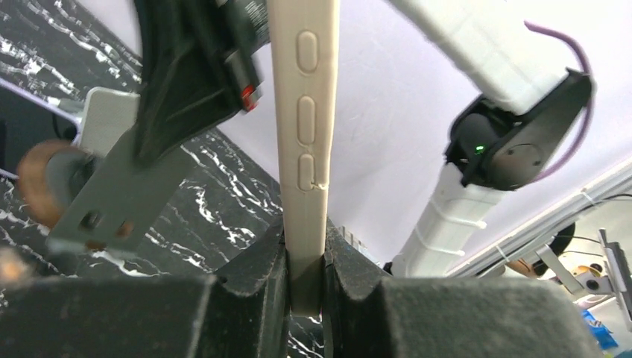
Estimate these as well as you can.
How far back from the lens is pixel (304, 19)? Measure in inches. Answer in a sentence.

Relative to the camera, pixel (304, 19) sits at a depth of 2.4 in.

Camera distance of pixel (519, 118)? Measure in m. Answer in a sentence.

Pixel (519, 118) has a depth from the camera of 0.316 m.

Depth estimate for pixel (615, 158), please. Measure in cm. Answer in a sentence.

The camera sees pixel (615, 158) at a depth of 68.0 cm.

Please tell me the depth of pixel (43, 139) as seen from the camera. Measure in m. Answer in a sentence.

The depth of pixel (43, 139) is 0.304 m.

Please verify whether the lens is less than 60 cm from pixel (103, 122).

yep

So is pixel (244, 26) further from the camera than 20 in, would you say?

nope

